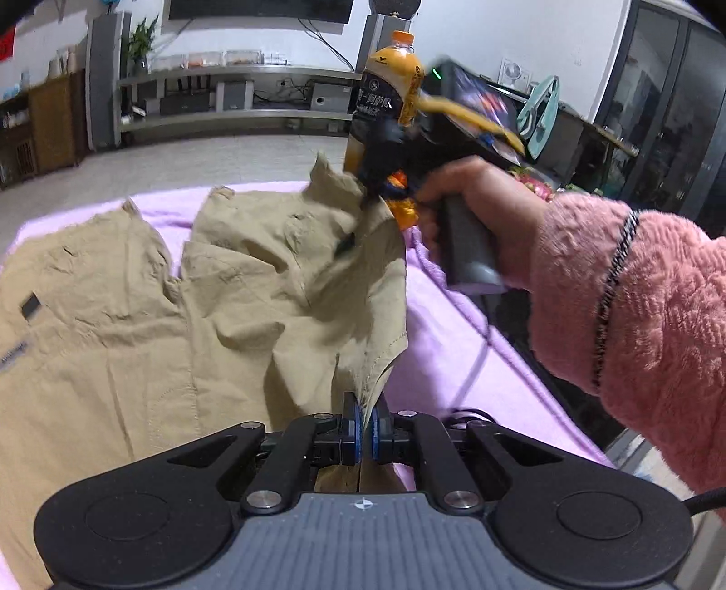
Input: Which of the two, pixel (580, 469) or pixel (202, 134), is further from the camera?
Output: pixel (202, 134)
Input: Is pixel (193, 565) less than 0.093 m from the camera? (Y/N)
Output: Y
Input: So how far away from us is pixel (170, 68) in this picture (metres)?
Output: about 1.361 m
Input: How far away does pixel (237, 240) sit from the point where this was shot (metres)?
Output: about 0.357 m
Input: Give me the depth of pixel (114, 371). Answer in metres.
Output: about 0.214 m
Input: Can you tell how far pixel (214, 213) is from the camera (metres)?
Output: about 0.396 m
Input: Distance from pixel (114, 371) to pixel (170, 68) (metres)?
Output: about 2.186 m
